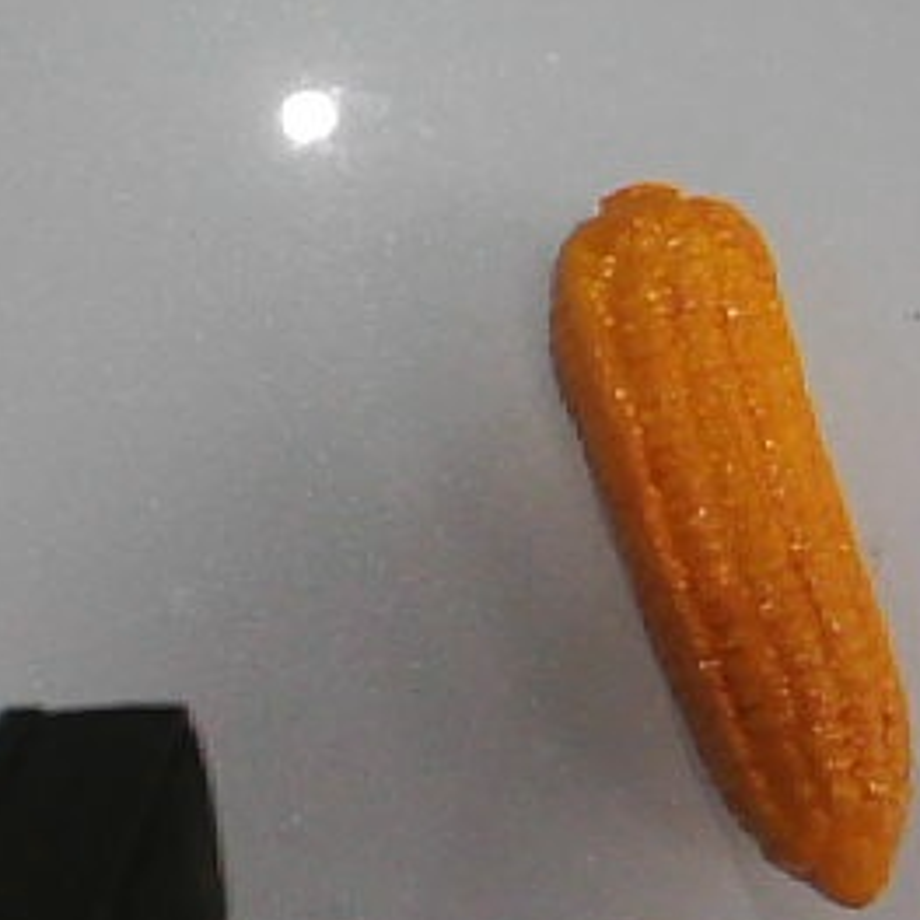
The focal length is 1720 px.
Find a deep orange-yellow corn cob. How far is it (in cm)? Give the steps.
Position in the image: (676, 358)
Endpoints: (625, 189), (846, 904)
Apparent size = sqrt((846 - 625)^2 + (904 - 189)^2) = 748 px
Physical size: about 13.7 cm
Distance = focal length * physical size / apparent size = 1720 * 13.7 / 748 = 31.5 cm
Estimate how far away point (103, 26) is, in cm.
39.7
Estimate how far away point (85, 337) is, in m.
0.366
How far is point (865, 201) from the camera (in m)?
0.373
